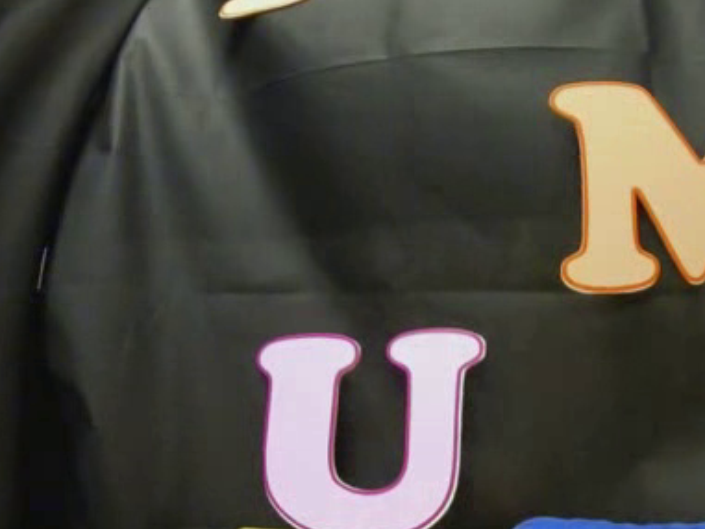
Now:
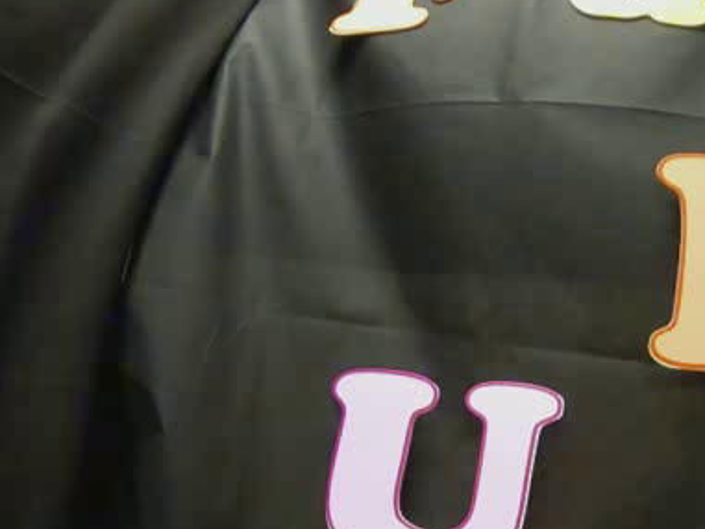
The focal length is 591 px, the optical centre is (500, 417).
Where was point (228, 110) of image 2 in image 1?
[126, 104]
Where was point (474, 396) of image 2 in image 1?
[395, 348]
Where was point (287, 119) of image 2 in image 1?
[186, 105]
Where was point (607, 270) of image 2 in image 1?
[513, 206]
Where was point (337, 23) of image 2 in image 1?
[226, 7]
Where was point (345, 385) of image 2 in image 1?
[267, 355]
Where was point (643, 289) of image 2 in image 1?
[550, 220]
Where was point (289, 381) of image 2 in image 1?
[212, 359]
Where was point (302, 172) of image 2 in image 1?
[202, 153]
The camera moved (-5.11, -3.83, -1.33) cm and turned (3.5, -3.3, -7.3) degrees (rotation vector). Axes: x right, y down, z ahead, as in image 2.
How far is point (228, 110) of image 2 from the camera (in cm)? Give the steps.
Match in image 1: (126, 104)
Lens distortion: too large to triangulate
Estimated depth ≈ 82.7 cm
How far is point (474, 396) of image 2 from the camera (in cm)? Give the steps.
Match in image 1: (395, 348)
Lens distortion: too large to triangulate
Estimated depth ≈ 83.6 cm
